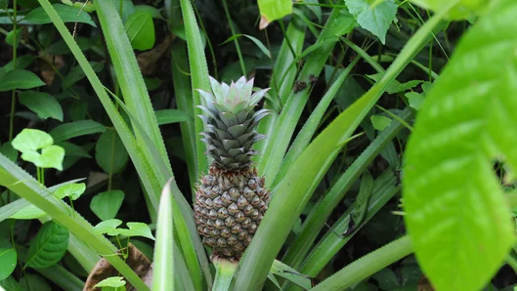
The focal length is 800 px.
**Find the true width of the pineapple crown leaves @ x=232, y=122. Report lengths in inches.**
3.6 inches

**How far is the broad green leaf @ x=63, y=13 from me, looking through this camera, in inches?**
47.6 inches

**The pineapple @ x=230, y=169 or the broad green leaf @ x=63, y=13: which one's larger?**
the pineapple

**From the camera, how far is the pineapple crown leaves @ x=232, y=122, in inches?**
44.9 inches

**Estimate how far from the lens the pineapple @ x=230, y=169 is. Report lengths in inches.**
45.7 inches

